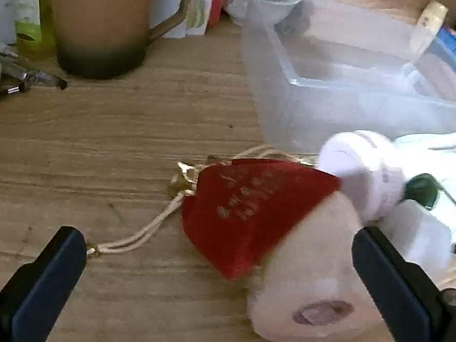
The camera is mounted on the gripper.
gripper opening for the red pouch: 6.5 centimetres
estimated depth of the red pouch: 14.6 centimetres
